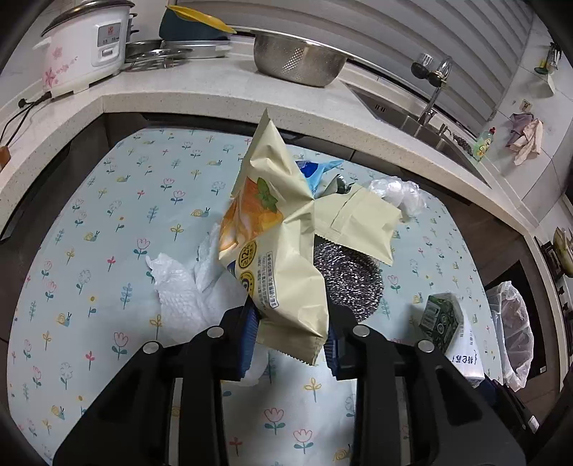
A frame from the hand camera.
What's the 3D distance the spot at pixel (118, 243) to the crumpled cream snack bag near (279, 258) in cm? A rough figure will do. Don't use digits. nineteen centimetres
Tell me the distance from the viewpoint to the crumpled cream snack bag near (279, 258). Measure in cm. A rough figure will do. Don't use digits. nine centimetres
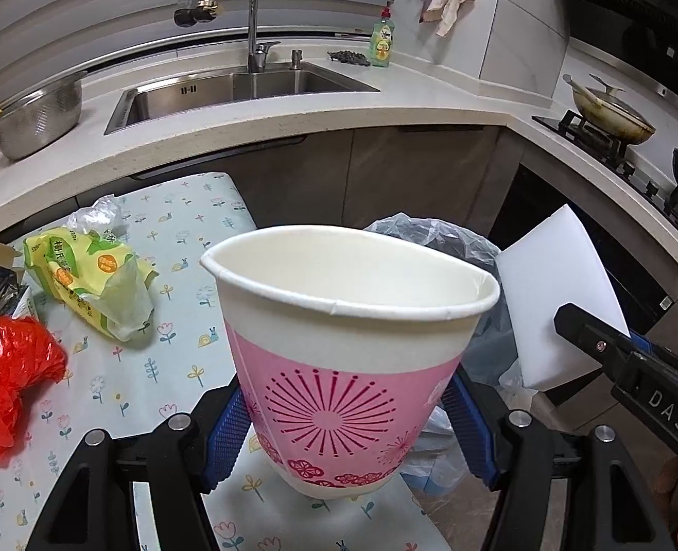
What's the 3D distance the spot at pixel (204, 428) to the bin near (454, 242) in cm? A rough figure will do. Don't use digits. thirty-six centimetres
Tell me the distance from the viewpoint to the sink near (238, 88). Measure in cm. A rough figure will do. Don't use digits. seventy-eight centimetres
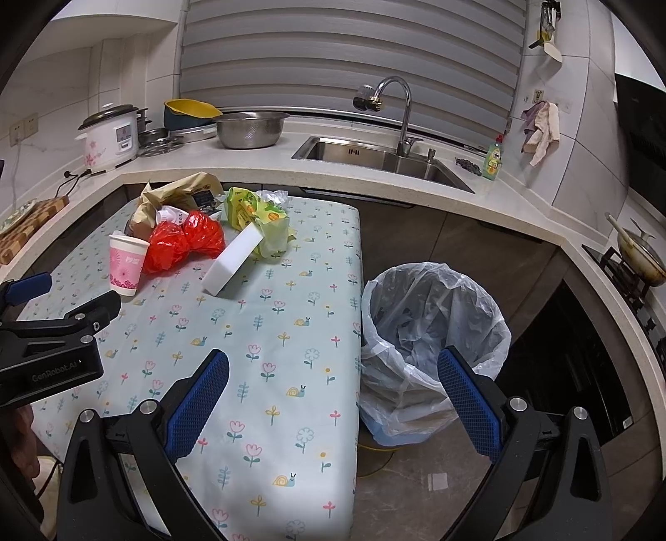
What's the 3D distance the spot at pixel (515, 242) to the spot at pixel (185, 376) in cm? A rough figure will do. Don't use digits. ninety-one centimetres
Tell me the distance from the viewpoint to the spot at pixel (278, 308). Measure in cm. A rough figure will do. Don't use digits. thirty-four centimetres
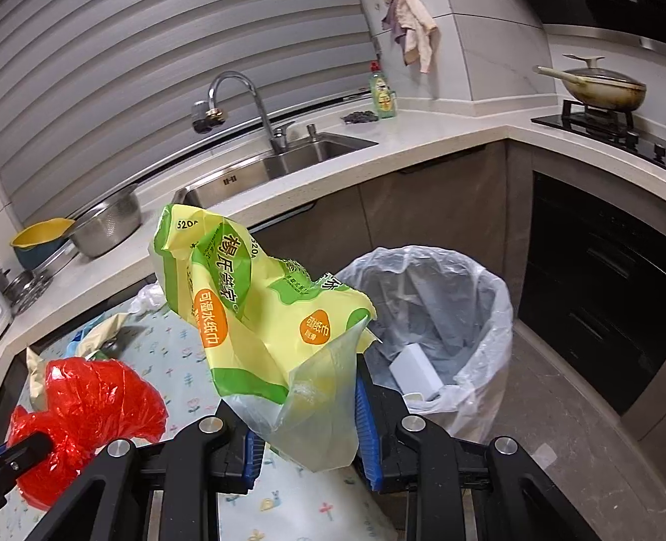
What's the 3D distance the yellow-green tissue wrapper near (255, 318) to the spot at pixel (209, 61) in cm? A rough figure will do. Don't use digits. one hundred eighteen centimetres
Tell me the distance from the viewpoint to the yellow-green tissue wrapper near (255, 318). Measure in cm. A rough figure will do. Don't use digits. ten centimetres
